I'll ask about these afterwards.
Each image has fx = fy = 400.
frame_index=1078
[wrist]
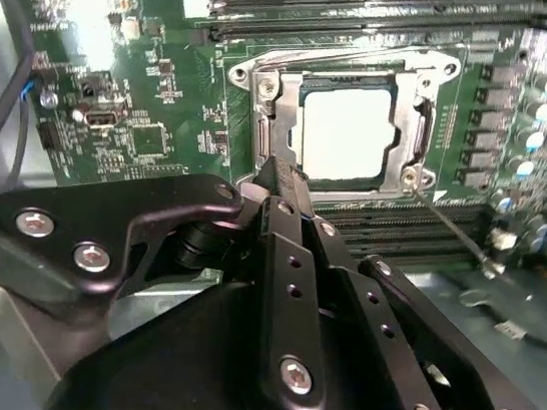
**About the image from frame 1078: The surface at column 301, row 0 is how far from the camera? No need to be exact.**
About 16 cm.

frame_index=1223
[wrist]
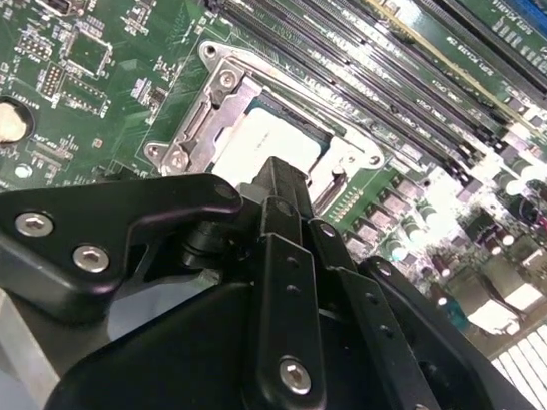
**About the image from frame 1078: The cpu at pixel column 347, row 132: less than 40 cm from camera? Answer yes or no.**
Yes.

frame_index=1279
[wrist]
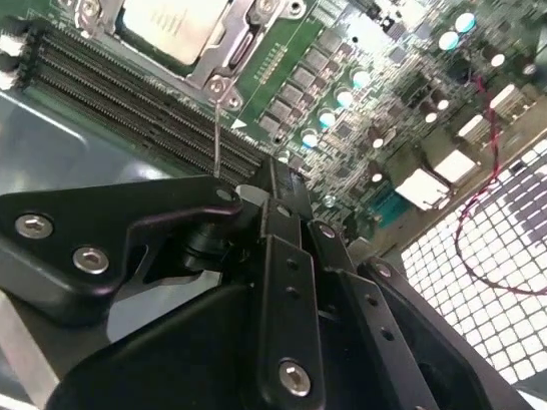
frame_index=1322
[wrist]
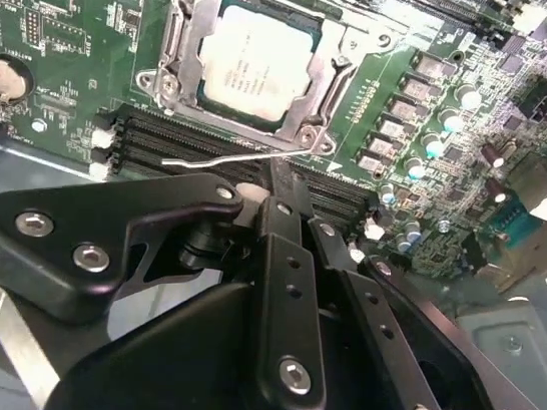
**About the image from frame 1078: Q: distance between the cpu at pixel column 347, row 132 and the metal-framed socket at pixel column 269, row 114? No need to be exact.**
About 4 cm.

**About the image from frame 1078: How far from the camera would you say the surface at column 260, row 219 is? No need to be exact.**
About 11 cm.

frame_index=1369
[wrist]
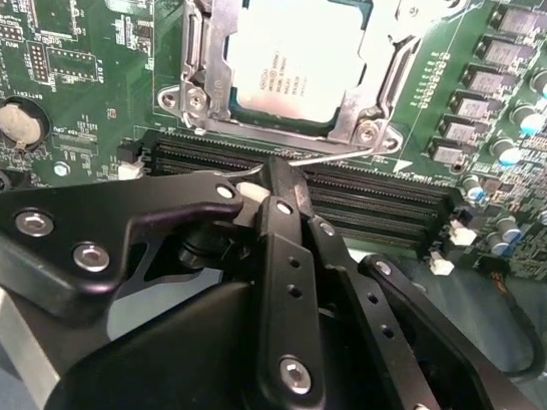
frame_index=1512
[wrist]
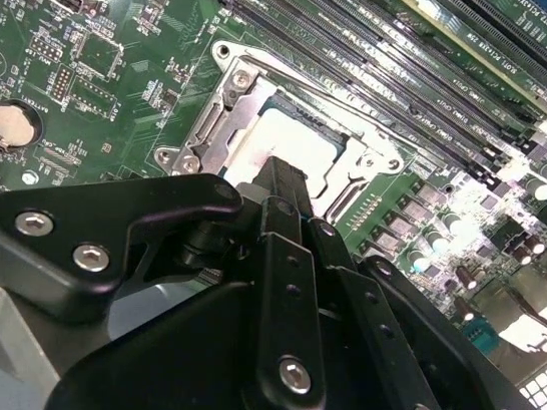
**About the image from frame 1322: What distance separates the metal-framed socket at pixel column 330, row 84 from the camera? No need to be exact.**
About 18 cm.

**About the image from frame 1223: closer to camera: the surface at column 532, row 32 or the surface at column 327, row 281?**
The surface at column 327, row 281.

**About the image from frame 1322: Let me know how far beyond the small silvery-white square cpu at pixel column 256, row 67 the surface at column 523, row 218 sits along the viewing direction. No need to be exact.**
About 4 cm.

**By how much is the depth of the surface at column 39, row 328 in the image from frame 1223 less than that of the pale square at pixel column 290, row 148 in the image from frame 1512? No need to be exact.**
12 cm.

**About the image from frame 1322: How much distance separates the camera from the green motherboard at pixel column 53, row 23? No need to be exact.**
About 18 cm.

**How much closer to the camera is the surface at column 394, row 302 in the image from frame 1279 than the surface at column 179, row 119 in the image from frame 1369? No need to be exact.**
6 cm.

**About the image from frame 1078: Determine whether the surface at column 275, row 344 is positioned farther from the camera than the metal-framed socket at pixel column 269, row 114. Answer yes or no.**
No.

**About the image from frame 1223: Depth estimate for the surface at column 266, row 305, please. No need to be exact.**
About 8 cm.

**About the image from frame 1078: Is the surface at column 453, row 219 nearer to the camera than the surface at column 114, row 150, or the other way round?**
The surface at column 114, row 150.

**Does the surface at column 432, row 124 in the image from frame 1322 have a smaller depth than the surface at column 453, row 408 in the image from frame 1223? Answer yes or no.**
No.

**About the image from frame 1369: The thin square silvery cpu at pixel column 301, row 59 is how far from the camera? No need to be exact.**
About 14 cm.

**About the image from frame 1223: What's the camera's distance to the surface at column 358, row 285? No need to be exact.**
About 10 cm.

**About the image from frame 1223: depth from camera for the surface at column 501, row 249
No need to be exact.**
About 24 cm.

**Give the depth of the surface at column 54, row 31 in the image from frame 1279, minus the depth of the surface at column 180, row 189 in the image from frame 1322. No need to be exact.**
9 cm.

